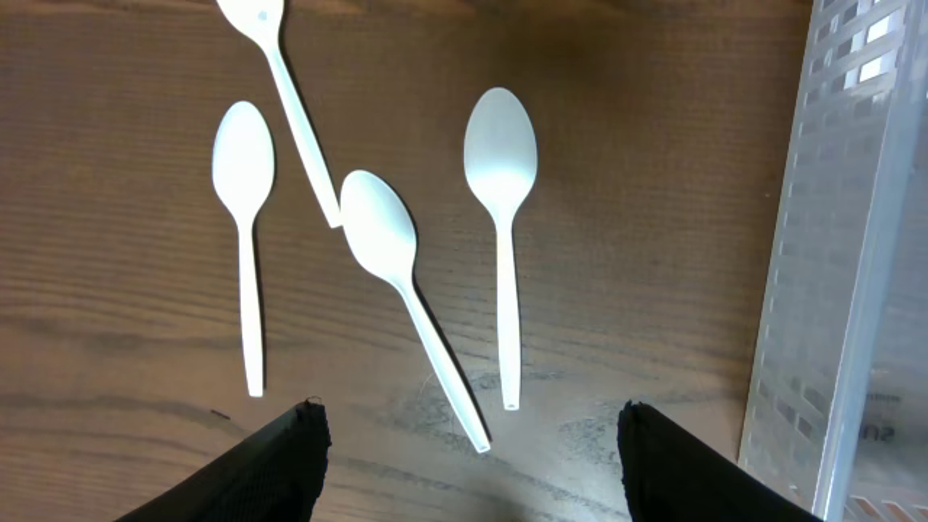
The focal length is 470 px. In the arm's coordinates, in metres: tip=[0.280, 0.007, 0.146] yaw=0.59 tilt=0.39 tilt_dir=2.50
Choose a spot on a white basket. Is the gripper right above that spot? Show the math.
White basket: at (843, 335)
Where the gripper would land: (505, 299)
Gap right in the image ~ 0.115 m
Gap up in the image ~ 0.006 m (as if seen from straight overhead; perspective puts the point's pixel below the landing spot)
Image right, in the arm's axes = (cos(yaw), sin(yaw)) = (cos(0.59), sin(0.59)) = (0.831, 0.556)
Image up, in the arm's axes = (-sin(yaw), cos(yaw)) = (-0.556, 0.831)
Move = gap right * image right + gap up * image up = 0.115 * (0.831, 0.556) + 0.006 * (-0.556, 0.831) = (0.092, 0.069) m
Target = tip + move = (0.280, 0.007) + (0.092, 0.069) = (0.372, 0.076) m
Distance to move = sqrt(0.092**2 + 0.069**2) = 0.115 m
Lined up (within 0.02 m)? 0.115 >= 0.02, so no
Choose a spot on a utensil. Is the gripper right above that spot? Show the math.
Utensil: at (379, 222)
Where the gripper would land: (505, 299)
Gap right in the image ~ -0.068 m
Gap up in the image ~ 0.040 m
Image right, in the arm's axes = (cos(yaw), sin(yaw)) = (cos(0.59), sin(0.59)) = (0.831, 0.556)
Image up, in the arm's axes = (-sin(yaw), cos(yaw)) = (-0.556, 0.831)
Move = gap right * image right + gap up * image up = -0.068 * (0.831, 0.556) + 0.040 * (-0.556, 0.831) = (-0.079, -0.005) m
Target = tip + move = (0.280, 0.007) + (-0.079, -0.005) = (0.201, 0.002) m
Distance to move = sqrt((-0.079)**2 + (-0.005)**2) = 0.079 m
Lined up (within 0.02 m)? 0.079 >= 0.02, so no
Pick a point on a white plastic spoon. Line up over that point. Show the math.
White plastic spoon: at (242, 150)
Where the gripper would land: (505, 299)
Gap right in the image ~ -0.148 m
Gap up in the image ~ 0.079 m
Image right, in the arm's axes = (cos(yaw), sin(yaw)) = (cos(0.59), sin(0.59)) = (0.831, 0.556)
Image up, in the arm's axes = (-sin(yaw), cos(yaw)) = (-0.556, 0.831)
Move = gap right * image right + gap up * image up = -0.148 * (0.831, 0.556) + 0.079 * (-0.556, 0.831) = (-0.167, -0.017) m
Target = tip + move = (0.280, 0.007) + (-0.167, -0.017) = (0.113, -0.010) m
Distance to move = sqrt((-0.167)**2 + (-0.017)**2) = 0.168 m
Already lined up (within 0.02 m)? 0.168 >= 0.02, so no
